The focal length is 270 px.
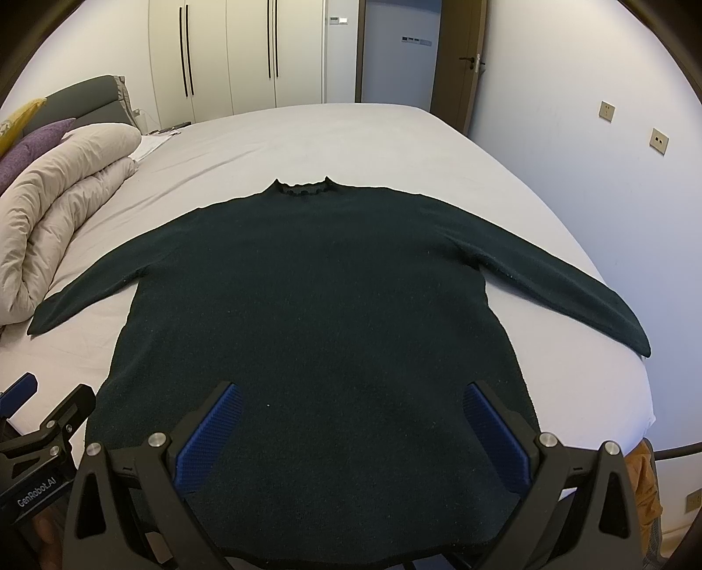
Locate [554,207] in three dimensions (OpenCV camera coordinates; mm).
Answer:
(1245, -577, 1217)

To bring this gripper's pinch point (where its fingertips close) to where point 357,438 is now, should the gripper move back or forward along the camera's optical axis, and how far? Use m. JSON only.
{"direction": "forward", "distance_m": 0.057}

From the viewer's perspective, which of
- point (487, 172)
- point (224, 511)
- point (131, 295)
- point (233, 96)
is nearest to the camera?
point (224, 511)

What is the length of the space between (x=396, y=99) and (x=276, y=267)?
330.4 centimetres

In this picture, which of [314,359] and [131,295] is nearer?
[314,359]

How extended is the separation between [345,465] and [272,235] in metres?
0.294

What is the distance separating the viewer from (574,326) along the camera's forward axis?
0.241 metres

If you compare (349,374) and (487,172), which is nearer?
(349,374)

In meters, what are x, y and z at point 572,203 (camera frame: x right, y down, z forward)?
(1.256, -0.555, 1.057)

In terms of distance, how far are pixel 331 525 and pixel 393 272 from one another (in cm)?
25.4

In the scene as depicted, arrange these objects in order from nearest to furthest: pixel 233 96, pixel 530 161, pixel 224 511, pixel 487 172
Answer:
pixel 224 511, pixel 487 172, pixel 530 161, pixel 233 96

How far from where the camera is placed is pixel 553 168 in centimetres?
114.0

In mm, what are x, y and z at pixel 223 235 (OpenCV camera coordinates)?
(-188, -97, 356)

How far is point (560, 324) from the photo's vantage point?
24.5cm

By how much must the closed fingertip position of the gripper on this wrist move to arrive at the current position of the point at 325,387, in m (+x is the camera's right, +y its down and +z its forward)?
(-0.022, 0.035, 0.085)

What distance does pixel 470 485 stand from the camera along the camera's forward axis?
153 mm

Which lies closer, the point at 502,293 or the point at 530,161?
the point at 502,293

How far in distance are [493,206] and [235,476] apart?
0.510 m

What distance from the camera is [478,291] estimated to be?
0.277m

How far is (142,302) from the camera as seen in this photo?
0.923 feet

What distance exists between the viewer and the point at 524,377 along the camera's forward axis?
209 mm

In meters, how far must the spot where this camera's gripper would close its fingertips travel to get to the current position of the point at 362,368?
0.098

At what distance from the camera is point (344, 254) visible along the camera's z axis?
318 millimetres

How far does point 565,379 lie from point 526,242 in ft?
0.723

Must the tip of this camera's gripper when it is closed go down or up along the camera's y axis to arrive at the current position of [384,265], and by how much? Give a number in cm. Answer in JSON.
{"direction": "up", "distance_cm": 7.8}

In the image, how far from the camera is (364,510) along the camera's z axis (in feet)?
0.490

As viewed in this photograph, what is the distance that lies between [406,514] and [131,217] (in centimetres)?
73.1
